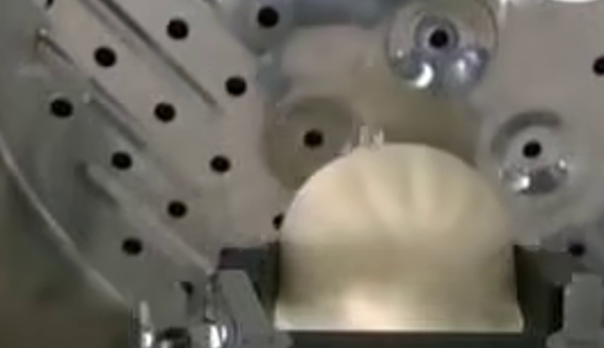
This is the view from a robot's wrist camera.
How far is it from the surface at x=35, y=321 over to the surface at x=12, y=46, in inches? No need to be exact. 3 inches.
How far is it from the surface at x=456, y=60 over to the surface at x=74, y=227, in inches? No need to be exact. 5 inches.
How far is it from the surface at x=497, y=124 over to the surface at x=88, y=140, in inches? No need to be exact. 5 inches.
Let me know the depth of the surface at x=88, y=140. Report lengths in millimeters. 246 millimeters.
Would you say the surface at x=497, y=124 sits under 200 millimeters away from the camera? Nope.
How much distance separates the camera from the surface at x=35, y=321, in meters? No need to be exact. 0.24 meters.
